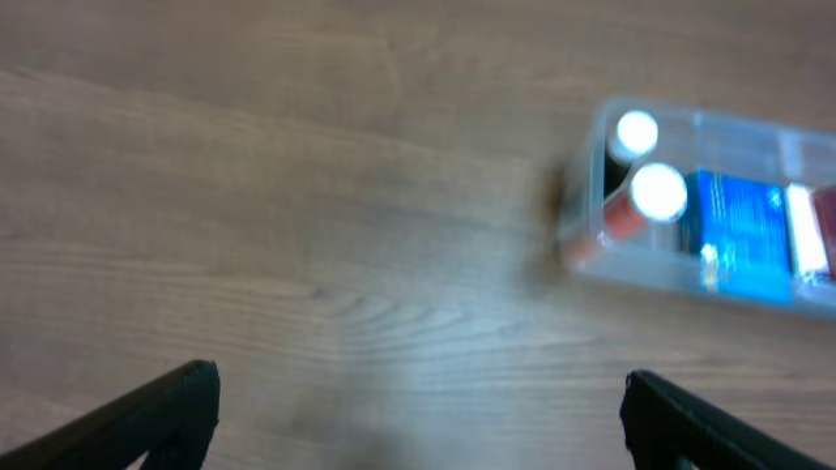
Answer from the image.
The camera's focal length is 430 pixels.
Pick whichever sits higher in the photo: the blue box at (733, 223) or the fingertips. The blue box at (733, 223) is higher in the photo.
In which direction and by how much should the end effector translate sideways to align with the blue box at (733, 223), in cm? Compared with the fingertips, the blue box at (733, 223) sits off to the side by 28.7 centimeters to the right.
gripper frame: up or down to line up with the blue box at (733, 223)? In the gripper's frame, the vertical direction toward the blue box at (733, 223) is down.
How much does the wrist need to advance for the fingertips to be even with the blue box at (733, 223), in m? Only counting the approach direction, the blue box at (733, 223) is forward of the fingertip plane by 0.280 meters.
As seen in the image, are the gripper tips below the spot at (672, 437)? No.
